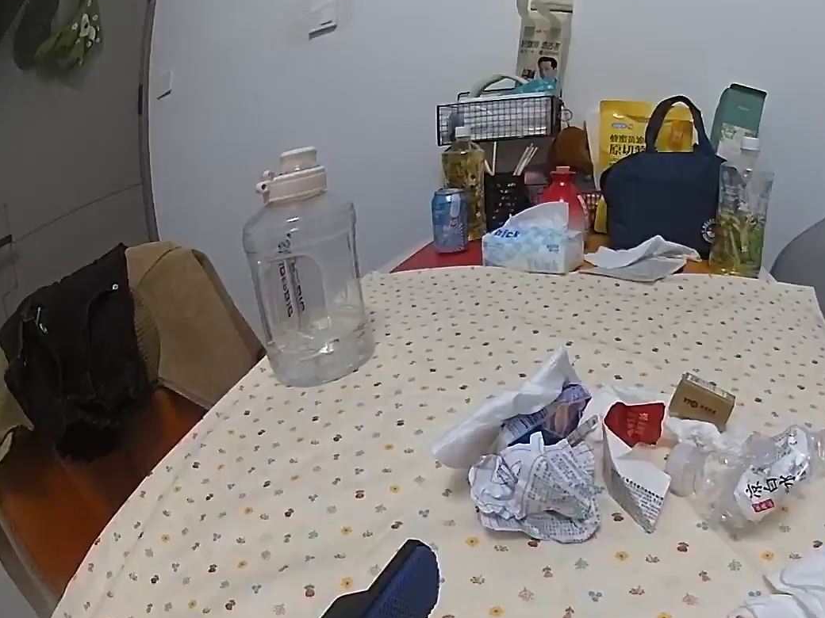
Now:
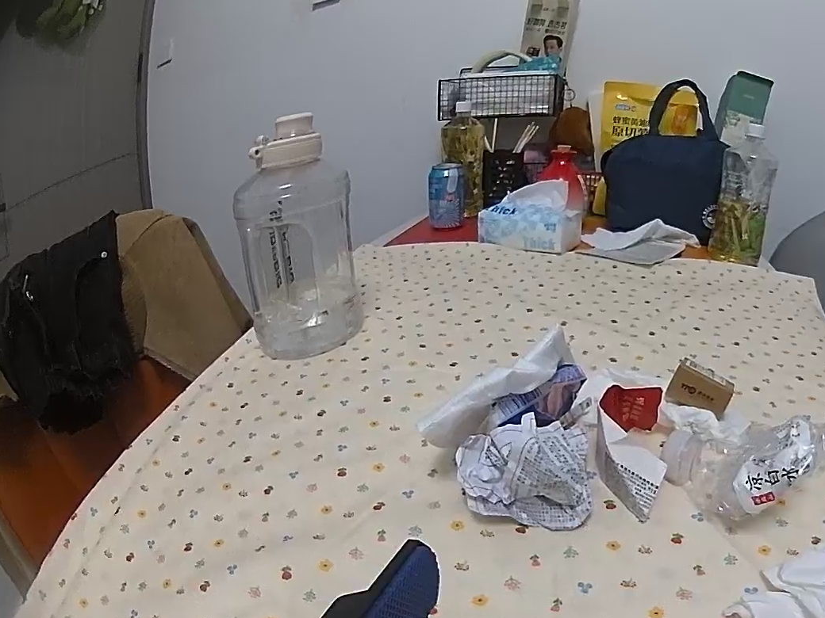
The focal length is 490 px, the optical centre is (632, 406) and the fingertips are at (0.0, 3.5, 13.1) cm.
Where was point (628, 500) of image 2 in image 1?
[635, 512]
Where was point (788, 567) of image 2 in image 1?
[790, 571]
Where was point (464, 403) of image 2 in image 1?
[474, 425]
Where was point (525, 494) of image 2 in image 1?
[535, 509]
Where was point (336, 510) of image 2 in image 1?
[355, 530]
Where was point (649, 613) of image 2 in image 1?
out of view
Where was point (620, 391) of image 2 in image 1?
[624, 407]
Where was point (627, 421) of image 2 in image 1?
[631, 437]
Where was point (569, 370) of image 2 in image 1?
[574, 390]
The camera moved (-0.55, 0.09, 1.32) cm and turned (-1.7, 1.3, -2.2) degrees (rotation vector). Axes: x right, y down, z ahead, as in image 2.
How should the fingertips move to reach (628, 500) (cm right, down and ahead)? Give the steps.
Same point in image 1: (635, 512)
Lens distortion: small
Corrected for the turn = (635, 512) rotated by (1.7, -1.3, 2.2) degrees = (620, 497)
Shift in x = 620 - 628 = -8 px, too small to triangulate
Estimated depth ~ 28.9 cm
Right of the camera = (x - centre x) * depth / focal length = (628 - 632) * 28.9 / 490 = -0.2 cm
Down from the camera = (y - centre y) * depth / focal length = (500 - 406) * 28.9 / 490 = 5.5 cm
Offset = (right, down, depth) - fingertips = (-0.2, 5.5, 28.9) - (0.0, 3.5, 13.1) = (-0.2, 2.0, 15.8) cm
Between the fingers? no
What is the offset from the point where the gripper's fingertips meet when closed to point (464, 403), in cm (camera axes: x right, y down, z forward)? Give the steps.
Same point in image 1: (474, 425)
Lens distortion: small
Corrected for the turn = (474, 425) rotated by (1.7, -1.3, 2.2) degrees = (461, 404)
Shift in x = 461 - 464 = -3 px, too small to triangulate
Estimated depth ~ 25.3 cm
Right of the camera ~ -9.0 cm
Down from the camera ~ -0.1 cm
Offset = (right, down, depth) - fingertips = (-9.0, -0.1, 25.3) - (0.0, 3.5, 13.1) = (-9.0, -3.6, 12.2) cm
Between the fingers? no
